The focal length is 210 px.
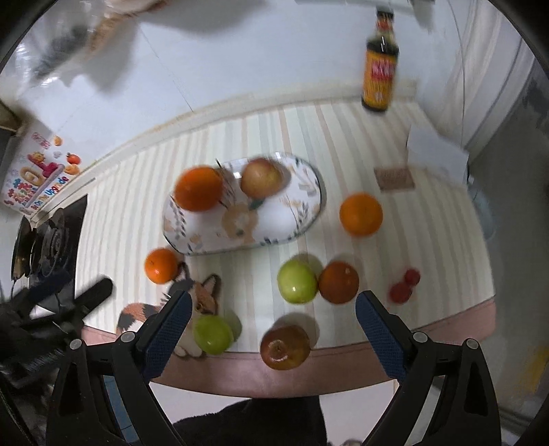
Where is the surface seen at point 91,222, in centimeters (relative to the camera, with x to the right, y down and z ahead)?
(-52.6, -3.3, 44.6)

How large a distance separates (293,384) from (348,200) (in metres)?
0.284

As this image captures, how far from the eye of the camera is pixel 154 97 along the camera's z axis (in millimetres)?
345

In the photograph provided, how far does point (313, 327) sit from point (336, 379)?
9.3 cm

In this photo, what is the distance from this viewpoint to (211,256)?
34.0cm

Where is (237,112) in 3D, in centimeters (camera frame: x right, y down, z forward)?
(-8.2, -27.8, 42.7)

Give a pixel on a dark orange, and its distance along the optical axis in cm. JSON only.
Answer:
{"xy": [339, 282], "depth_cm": 24.4}

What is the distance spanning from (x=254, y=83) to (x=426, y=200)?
1.342ft

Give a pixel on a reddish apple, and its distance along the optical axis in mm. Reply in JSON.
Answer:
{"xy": [261, 177], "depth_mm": 295}

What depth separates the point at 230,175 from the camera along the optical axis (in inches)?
14.47

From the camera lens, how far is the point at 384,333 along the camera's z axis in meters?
0.074

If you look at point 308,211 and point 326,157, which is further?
point 326,157

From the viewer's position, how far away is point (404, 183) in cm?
31.7

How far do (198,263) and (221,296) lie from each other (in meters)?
0.070

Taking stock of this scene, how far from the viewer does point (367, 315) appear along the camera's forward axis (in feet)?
0.306

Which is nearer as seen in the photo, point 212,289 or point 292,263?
point 292,263

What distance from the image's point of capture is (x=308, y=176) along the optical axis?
1.074 feet

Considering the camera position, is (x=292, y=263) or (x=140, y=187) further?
(x=140, y=187)

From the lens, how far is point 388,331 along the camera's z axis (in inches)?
2.78
